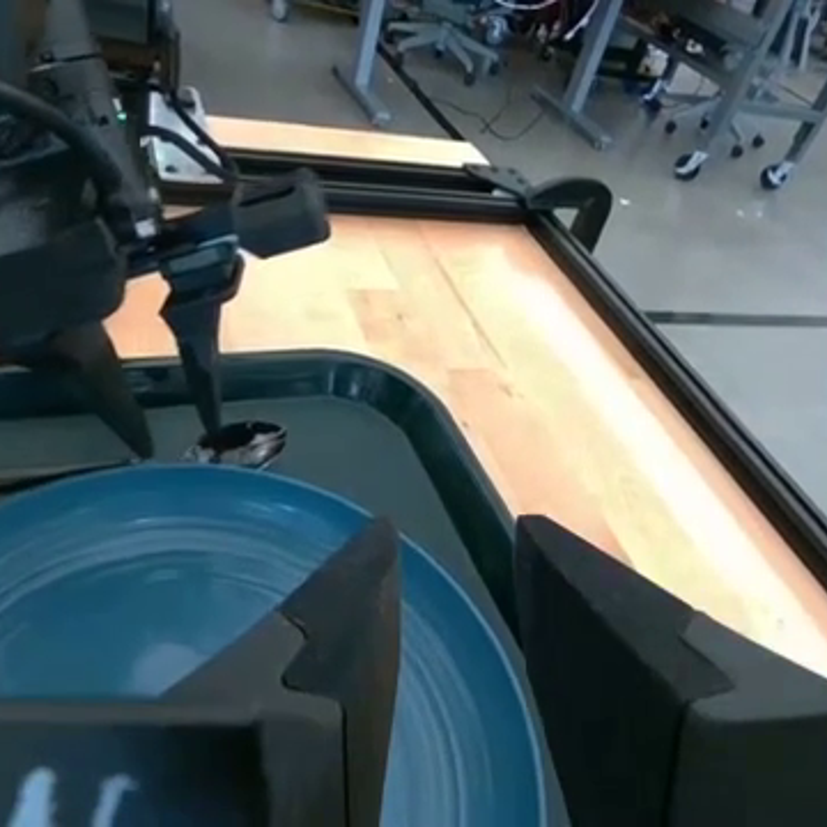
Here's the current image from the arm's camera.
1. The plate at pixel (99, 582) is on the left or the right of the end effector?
Left
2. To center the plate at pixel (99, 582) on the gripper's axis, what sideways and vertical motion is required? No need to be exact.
Left by 0.13 meters / down by 0.11 meters
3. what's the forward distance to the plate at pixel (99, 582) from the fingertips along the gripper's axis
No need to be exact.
0.16 meters
